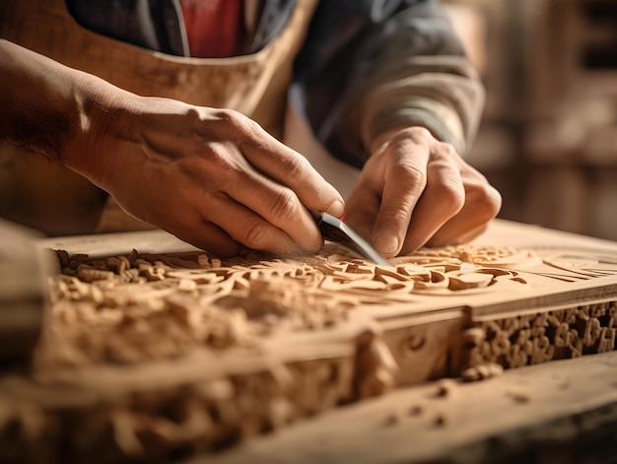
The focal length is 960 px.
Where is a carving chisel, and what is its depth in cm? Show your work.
Position in the image: (347, 237)
Opposite edges: (313, 214), (390, 265)
Span in the image = √((390 − 313)² + (265 − 214)²) = 92 px
Physical span ≈ 5.5 cm
Distance = focal length × physical span ÷ span in the image = 960 × 5.5 ÷ 92 = 57.4 cm
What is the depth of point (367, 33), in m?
0.80
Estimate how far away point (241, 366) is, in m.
0.41
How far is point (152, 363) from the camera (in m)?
0.41
